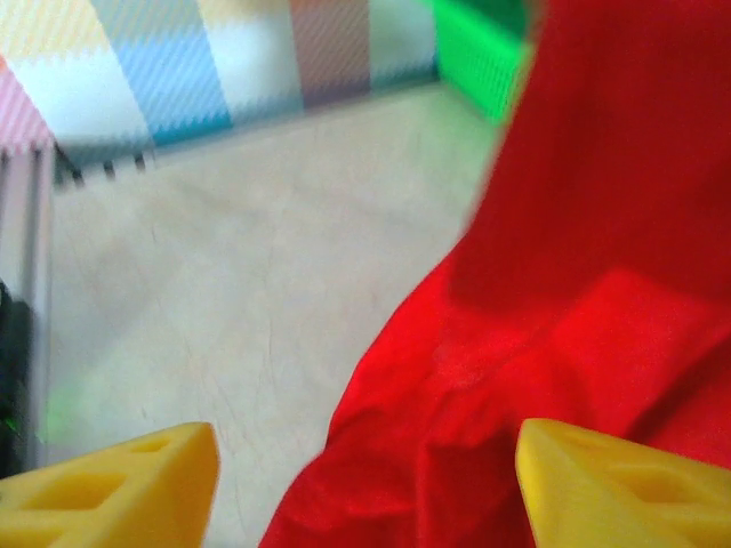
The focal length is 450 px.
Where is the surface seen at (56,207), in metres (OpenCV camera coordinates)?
(-0.263, -0.059, 0.385)

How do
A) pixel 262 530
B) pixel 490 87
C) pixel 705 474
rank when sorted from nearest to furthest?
pixel 705 474, pixel 262 530, pixel 490 87

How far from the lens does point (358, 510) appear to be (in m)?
0.217

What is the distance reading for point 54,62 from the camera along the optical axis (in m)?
0.404

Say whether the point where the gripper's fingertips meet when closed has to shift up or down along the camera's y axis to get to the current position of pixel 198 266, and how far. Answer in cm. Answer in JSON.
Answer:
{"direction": "up", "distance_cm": 4.2}

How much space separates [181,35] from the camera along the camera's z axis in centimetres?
43.0

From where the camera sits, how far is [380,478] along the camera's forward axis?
0.225 metres

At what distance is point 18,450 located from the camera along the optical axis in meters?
0.247

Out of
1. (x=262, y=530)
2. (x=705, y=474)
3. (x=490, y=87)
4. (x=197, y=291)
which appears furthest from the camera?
(x=490, y=87)

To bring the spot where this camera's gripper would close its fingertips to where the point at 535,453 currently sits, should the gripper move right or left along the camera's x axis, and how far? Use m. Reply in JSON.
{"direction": "right", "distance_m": 0.032}

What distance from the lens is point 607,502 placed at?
61mm

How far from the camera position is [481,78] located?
0.399 meters

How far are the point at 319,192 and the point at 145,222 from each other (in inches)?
5.71

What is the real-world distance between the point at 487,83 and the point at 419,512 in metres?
0.347

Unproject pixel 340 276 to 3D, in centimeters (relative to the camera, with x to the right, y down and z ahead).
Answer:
(-1.4, 0.1, 32.2)

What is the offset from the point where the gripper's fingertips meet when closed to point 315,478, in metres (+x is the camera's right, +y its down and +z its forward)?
(-0.024, 0.069, 0.135)

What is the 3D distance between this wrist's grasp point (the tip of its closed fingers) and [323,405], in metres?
0.174

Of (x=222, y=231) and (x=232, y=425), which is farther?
(x=222, y=231)

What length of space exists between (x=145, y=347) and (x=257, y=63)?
0.334 metres

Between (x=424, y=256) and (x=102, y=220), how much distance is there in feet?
0.876

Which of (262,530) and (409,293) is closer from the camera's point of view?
(262,530)

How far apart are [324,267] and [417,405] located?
128 millimetres

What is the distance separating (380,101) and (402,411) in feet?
1.127

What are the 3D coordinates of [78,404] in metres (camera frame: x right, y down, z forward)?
(-0.170, 0.078, 0.267)

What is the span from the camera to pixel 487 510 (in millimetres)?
204

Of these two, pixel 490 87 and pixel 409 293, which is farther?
pixel 490 87

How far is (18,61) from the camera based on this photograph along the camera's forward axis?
394 millimetres
